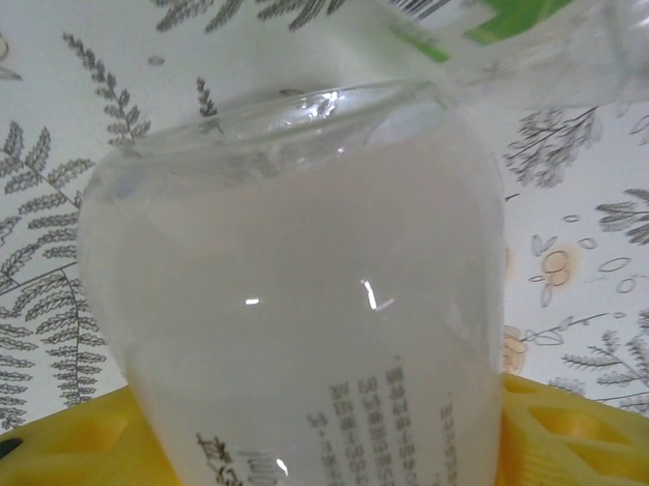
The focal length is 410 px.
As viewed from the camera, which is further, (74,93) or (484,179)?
(484,179)

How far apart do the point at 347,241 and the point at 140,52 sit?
2.48 inches

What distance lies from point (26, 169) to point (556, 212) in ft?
0.474

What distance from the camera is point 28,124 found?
92 mm

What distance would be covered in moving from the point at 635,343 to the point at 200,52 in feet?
0.576

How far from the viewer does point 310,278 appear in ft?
0.278

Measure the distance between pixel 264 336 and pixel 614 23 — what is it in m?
0.119

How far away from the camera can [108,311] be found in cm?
9.7

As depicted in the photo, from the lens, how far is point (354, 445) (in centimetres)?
6.3

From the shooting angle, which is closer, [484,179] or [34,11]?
[34,11]

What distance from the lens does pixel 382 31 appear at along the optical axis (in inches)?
3.80

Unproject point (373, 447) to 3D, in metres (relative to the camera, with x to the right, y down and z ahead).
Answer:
(0.008, 0.032, 0.063)

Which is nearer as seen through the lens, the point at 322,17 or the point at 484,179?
the point at 322,17

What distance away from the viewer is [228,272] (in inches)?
3.28

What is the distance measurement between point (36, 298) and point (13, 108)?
0.048 meters

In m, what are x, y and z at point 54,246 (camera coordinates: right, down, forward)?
(-0.068, 0.001, 0.102)

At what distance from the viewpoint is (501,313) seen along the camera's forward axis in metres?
0.131

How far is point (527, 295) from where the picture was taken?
132mm

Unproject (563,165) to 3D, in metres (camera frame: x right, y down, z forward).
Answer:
(0.070, -0.023, 0.117)

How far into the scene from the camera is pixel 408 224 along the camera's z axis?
103 millimetres

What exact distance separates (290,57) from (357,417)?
0.260 feet
